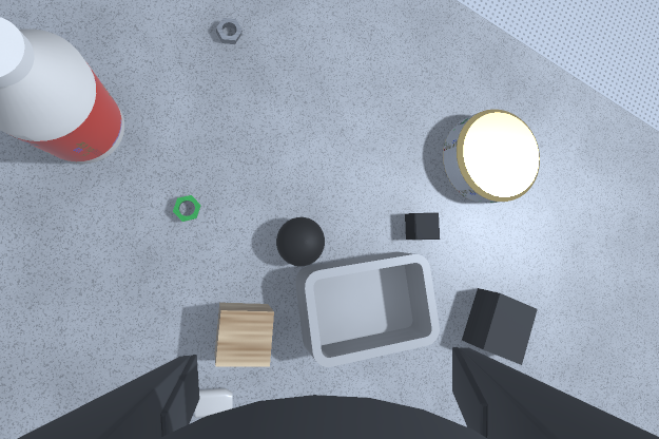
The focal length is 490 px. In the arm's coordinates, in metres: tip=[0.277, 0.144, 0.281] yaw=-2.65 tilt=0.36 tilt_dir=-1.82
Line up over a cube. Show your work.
Cube: pixel (244, 335)
Spot straight below the gripper: (244, 273)
Gap right in the image ≈ -0.004 m
Gap up in the image ≈ -0.041 m
Image right, in the arm's axes = (cos(yaw), sin(yaw)) = (cos(-2.65), sin(-2.65)) = (-0.882, -0.472)
Image up, in the arm's axes = (-sin(yaw), cos(yaw)) = (0.472, -0.882)
Move = gap right × image right + gap up × image up = -0.004 × (-0.882, -0.472) + (-0.041) × (0.472, -0.882) = (-0.016, 0.038) m
Target = tip + move = (0.277, 0.144) + (-0.016, 0.038) = (0.261, 0.182) m
Distance to move = √((-0.016)² + 0.038²) = 0.041 m
Lined up before the move (within 0.02 m)? 0.041 ≥ 0.02, so no
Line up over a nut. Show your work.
Nut: pixel (180, 202)
Spot straight below the gripper: (244, 273)
Gap right in the image ≈ -0.051 m
Gap up in the image ≈ 0.059 m
Image right, in the arm's axes = (cos(yaw), sin(yaw)) = (cos(-2.65), sin(-2.65)) = (-0.882, -0.472)
Image up, in the arm's axes = (-sin(yaw), cos(yaw)) = (0.472, -0.882)
Move = gap right × image right + gap up × image up = -0.051 × (-0.882, -0.472) + 0.059 × (0.472, -0.882) = (0.073, -0.028) m
Target = tip + move = (0.277, 0.144) + (0.073, -0.028) = (0.350, 0.116) m
Distance to move = √(0.073² + (-0.028)²) = 0.078 m
Lined up before the move (within 0.02 m)? 0.078 ≥ 0.02, so no
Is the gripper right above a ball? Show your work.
Ball: pixel (301, 241)
Spot straight below the gripper: (244, 273)
Gap right in the image ≈ 0.040 m
Gap up in the image ≈ 0.026 m
Image right, in the arm's axes = (cos(yaw), sin(yaw)) = (cos(-2.65), sin(-2.65)) = (-0.882, -0.472)
Image up, in the arm's axes = (-sin(yaw), cos(yaw)) = (0.472, -0.882)
Move = gap right × image right + gap up × image up = 0.040 × (-0.882, -0.472) + 0.026 × (0.472, -0.882) = (-0.023, -0.042) m
Target = tip + move = (0.277, 0.144) + (-0.023, -0.042) = (0.254, 0.102) m
Distance to move = √((-0.023)² + (-0.042)²) = 0.048 m
Lined up (within 0.02 m)? 0.048 ≥ 0.02, so no
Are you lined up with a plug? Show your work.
Plug: pixel (213, 401)
Spot straight below the gripper: (244, 273)
Gap right in the image ≈ -0.025 m
Gap up in the image ≈ -0.094 m
Image right, in the arm's axes = (cos(yaw), sin(yaw)) = (cos(-2.65), sin(-2.65)) = (-0.882, -0.472)
Image up, in the arm's axes = (-sin(yaw), cos(yaw)) = (0.472, -0.882)
Move = gap right × image right + gap up × image up = -0.025 × (-0.882, -0.472) + (-0.094) × (0.472, -0.882) = (-0.022, 0.095) m
Target = tip + move = (0.277, 0.144) + (-0.022, 0.095) = (0.255, 0.239) m
Distance to move = √((-0.022)² + 0.095²) = 0.098 m
Lined up (within 0.02 m)? 0.098 ≥ 0.02, so no
